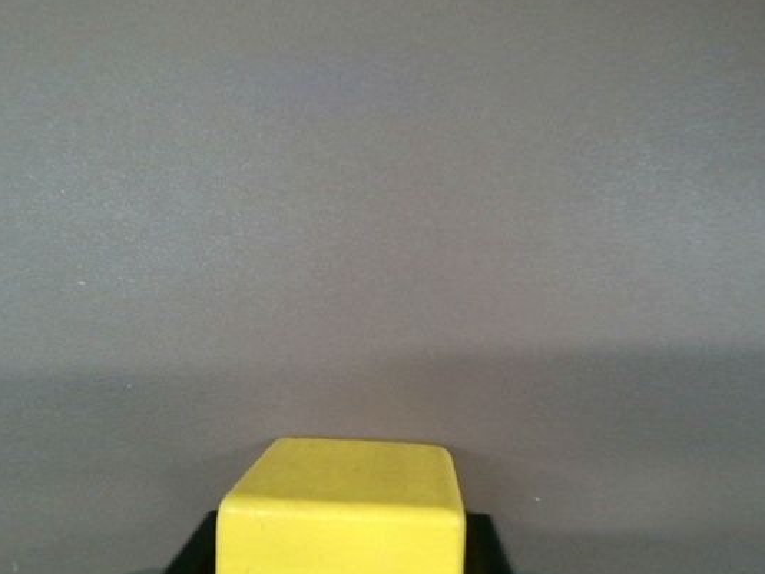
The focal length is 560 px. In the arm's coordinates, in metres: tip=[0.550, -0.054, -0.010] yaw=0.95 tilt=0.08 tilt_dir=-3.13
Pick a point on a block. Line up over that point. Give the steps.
Block: pixel (340, 564)
Spot straight below the gripper: (353, 540)
Error right in the picture ≈ 0.003 m
Error up in the picture ≈ 0.017 m (as if seen from straight overhead; perspective puts the point's pixel below the landing spot)
Picture right, in the arm's axes = (cos(yaw), sin(yaw)) = (cos(0.95), sin(0.95)) = (0.582, 0.813)
Picture up, in the arm's axes = (-sin(yaw), cos(yaw)) = (-0.813, 0.582)
Move = error right * picture right + error up * picture up = 0.003 * (0.582, 0.813) + 0.017 * (-0.813, 0.582) = (-0.012, 0.012) m
Target = tip + move = (0.550, -0.054) + (-0.012, 0.012) = (0.538, -0.042) m
Distance to move = sqrt((-0.012)^2 + 0.012^2) = 0.017 m
Lined up before moving (within 0.02 m)? 0.017 < 0.02, so yes
